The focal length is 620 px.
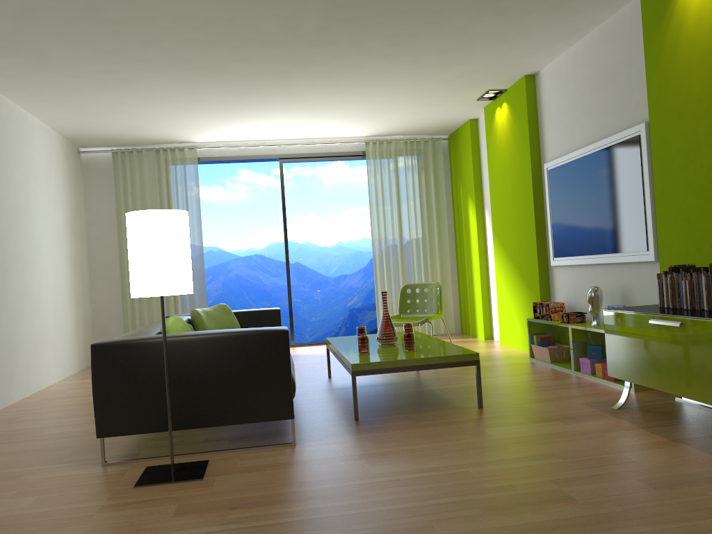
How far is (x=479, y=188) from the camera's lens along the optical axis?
24.1 ft

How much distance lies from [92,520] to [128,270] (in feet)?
17.9

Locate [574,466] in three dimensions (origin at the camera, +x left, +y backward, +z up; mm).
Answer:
(-939, -2648, -859)

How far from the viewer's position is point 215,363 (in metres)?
3.20

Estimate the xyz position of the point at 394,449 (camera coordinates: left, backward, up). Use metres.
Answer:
(-0.19, -3.08, -0.91)

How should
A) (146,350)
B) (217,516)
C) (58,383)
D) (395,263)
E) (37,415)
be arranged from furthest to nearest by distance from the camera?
(395,263) → (58,383) → (37,415) → (146,350) → (217,516)

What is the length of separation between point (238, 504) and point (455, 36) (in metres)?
3.70

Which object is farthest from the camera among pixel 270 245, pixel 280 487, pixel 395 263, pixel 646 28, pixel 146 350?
pixel 270 245

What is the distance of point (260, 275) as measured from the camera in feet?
45.8

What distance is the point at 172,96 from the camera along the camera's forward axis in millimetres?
5688

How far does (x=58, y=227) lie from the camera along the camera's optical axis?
6528 mm

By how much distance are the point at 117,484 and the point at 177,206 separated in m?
5.22

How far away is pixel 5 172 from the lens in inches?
208

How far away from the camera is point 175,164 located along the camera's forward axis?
760 cm

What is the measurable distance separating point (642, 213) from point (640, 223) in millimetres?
71

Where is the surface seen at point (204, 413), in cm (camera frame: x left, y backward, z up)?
(79, -320, -76)

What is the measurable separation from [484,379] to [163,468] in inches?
105

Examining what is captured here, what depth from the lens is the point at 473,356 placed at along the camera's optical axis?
3.84 metres

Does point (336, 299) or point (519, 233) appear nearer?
point (519, 233)

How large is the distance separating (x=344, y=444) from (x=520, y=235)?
354 centimetres

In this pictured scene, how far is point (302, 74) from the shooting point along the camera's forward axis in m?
5.33

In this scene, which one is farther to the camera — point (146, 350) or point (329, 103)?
point (329, 103)
